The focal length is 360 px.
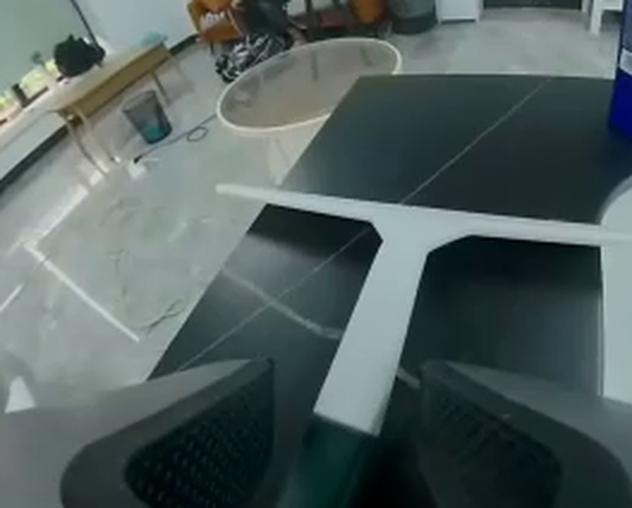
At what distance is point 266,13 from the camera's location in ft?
6.660

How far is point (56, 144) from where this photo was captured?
8.362 ft

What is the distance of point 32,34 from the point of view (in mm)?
2219

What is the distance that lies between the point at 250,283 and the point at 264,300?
0.015 metres

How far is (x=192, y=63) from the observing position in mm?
2723

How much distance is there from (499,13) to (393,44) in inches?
31.64

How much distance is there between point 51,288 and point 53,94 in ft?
6.648

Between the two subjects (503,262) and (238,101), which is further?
(238,101)

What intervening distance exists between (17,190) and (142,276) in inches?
73.29

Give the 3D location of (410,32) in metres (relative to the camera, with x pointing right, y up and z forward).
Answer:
(0.598, 1.418, 1.986)

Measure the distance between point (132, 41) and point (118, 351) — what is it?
3.018 metres

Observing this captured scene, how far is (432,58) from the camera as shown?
1.734 m

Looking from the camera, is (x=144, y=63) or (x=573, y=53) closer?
(x=573, y=53)

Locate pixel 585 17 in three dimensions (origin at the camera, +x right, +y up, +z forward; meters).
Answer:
(1.672, 1.410, 1.564)

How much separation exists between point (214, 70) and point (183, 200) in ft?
4.815

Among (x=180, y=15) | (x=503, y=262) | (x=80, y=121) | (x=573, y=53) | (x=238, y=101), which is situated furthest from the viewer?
(x=180, y=15)

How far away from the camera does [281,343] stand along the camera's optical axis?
16.9cm

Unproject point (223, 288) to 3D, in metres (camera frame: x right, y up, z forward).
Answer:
(-0.050, -0.019, 0.197)

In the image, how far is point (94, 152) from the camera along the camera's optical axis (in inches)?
85.13

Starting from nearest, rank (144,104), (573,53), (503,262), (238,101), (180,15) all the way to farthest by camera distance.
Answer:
(503,262)
(238,101)
(573,53)
(144,104)
(180,15)

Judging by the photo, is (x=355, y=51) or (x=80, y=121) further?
(x=80, y=121)

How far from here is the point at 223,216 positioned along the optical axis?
137.7 cm

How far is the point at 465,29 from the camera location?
1.846 meters
